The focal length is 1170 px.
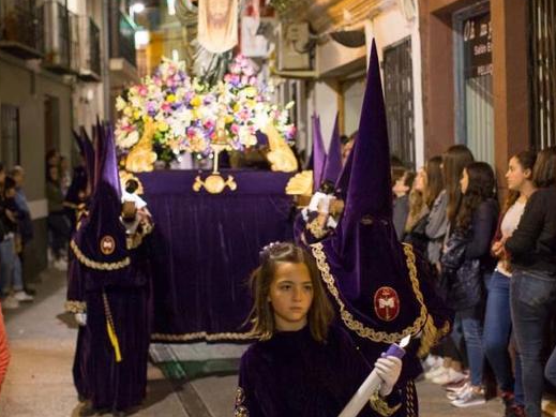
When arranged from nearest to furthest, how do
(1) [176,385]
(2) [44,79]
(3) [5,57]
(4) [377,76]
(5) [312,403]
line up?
(5) [312,403] → (4) [377,76] → (1) [176,385] → (3) [5,57] → (2) [44,79]

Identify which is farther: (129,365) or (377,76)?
(129,365)

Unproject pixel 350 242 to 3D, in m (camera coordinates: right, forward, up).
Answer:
(0.32, 5.13, -0.15)

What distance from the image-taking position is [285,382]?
12.3ft

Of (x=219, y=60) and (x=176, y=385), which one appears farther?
(x=219, y=60)

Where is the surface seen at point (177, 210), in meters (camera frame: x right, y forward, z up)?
(-0.79, 9.15, -0.02)

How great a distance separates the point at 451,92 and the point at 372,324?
5.55 m

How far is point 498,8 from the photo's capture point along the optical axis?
8595 millimetres

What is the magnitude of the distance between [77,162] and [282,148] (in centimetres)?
1476

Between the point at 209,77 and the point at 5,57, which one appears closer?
the point at 209,77

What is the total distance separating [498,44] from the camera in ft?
28.2

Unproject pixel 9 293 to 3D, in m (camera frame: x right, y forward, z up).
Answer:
(-3.29, 14.37, -1.04)

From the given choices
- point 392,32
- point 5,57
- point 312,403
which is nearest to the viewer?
point 312,403

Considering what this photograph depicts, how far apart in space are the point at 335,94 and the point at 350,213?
36.6ft

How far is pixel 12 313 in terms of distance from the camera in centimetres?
1381

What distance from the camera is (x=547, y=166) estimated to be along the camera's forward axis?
7385 mm

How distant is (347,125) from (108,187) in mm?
7870

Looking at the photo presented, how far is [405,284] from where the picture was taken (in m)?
5.20

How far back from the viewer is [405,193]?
9729 millimetres

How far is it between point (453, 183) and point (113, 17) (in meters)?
24.4

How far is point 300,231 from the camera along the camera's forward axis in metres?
8.65

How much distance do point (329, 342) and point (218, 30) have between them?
10357 mm

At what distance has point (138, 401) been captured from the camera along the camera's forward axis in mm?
8512
